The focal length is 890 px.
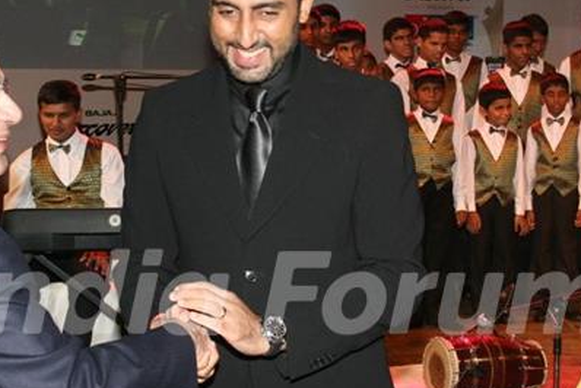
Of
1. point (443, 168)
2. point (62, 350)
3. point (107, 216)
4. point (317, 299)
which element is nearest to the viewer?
point (62, 350)

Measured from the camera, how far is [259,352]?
1946 millimetres

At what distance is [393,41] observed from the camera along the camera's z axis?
8.81 meters

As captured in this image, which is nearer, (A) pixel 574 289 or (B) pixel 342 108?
(B) pixel 342 108

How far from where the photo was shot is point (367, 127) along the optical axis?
6.88 feet

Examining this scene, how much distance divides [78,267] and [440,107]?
4.21 metres

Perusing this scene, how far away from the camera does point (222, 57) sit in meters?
2.15

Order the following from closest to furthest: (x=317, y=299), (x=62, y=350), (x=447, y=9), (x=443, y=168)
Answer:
(x=62, y=350)
(x=317, y=299)
(x=443, y=168)
(x=447, y=9)

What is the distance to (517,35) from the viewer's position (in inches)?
329

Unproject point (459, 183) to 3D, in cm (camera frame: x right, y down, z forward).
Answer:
(145, -9, 763)

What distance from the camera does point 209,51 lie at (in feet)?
28.7

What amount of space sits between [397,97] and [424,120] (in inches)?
217

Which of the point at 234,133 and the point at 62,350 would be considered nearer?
the point at 62,350

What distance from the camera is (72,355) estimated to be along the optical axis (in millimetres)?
1685

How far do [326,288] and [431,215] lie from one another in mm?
5695

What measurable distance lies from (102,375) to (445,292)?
643 centimetres

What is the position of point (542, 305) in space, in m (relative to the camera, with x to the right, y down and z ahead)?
(2.03, 0.90, 7.17)

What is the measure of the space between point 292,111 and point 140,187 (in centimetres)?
43

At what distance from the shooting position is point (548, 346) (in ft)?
21.1

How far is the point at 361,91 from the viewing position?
7.02ft

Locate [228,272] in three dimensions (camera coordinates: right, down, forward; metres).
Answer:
(-0.14, 0.18, 2.07)

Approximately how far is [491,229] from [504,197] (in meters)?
0.31
